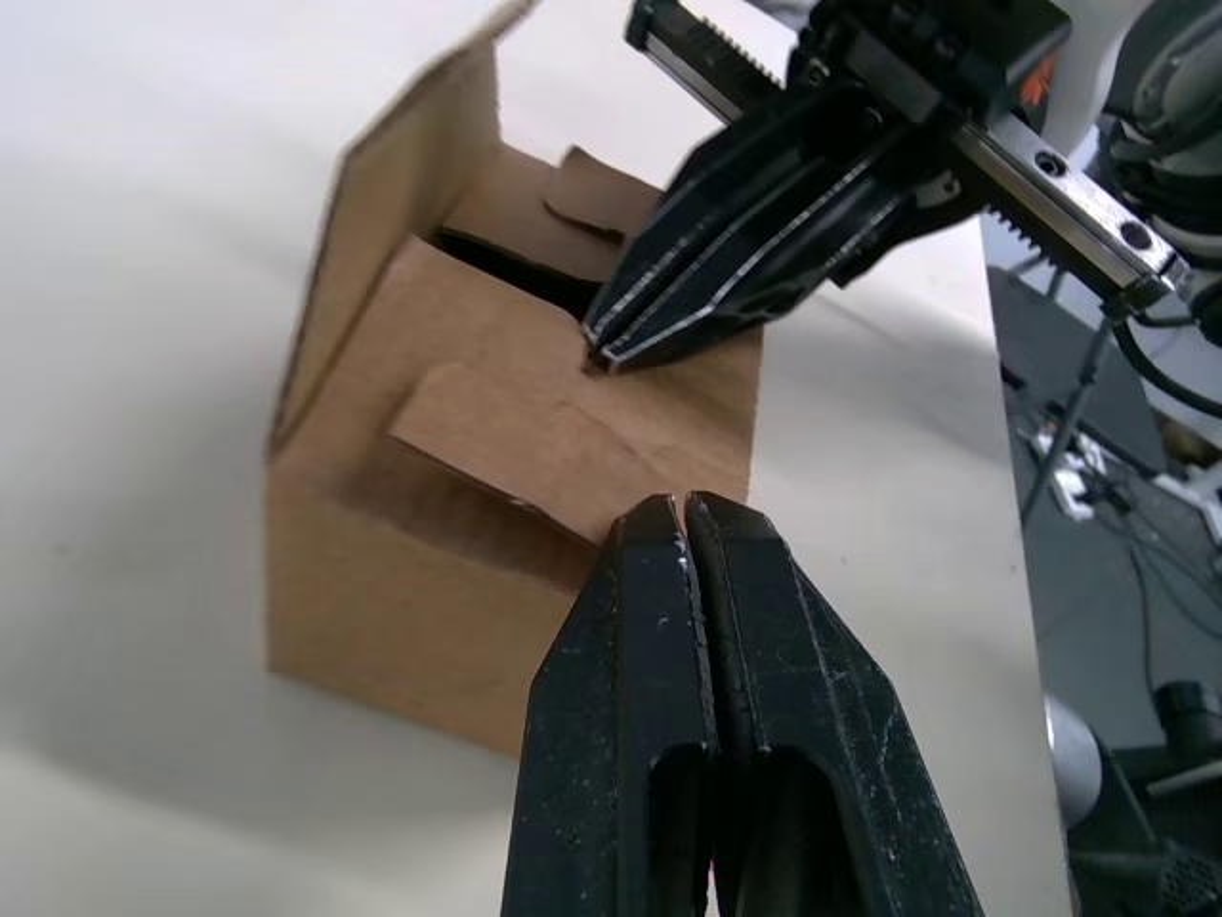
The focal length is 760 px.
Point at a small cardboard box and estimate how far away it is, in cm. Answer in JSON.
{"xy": [451, 467], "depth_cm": 9.4}
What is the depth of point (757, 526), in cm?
8.1
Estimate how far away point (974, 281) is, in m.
0.398
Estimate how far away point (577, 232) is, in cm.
15.5
